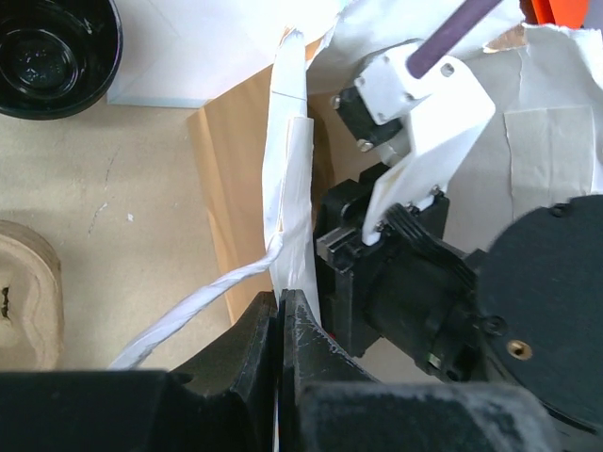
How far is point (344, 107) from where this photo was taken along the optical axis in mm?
155

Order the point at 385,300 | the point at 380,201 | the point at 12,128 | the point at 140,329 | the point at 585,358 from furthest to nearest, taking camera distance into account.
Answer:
the point at 140,329 > the point at 12,128 > the point at 385,300 > the point at 380,201 > the point at 585,358

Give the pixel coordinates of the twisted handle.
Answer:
(190, 306)

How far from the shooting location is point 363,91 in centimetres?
14.6

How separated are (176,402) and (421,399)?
22 millimetres

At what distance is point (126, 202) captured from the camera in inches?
13.04

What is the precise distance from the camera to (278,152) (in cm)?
12.3

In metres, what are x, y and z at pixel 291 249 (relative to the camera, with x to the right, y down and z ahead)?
(-0.003, 0.008, 0.138)

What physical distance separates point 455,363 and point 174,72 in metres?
0.295

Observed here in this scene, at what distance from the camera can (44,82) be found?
0.279 meters

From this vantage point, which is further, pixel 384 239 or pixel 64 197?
pixel 64 197

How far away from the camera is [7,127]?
0.287 meters

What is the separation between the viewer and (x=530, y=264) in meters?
0.097

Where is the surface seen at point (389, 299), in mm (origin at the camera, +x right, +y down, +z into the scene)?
(40, 34, 185)

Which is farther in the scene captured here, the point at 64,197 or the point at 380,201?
the point at 64,197

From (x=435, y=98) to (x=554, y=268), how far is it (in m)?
0.079

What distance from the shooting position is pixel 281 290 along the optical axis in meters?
0.135
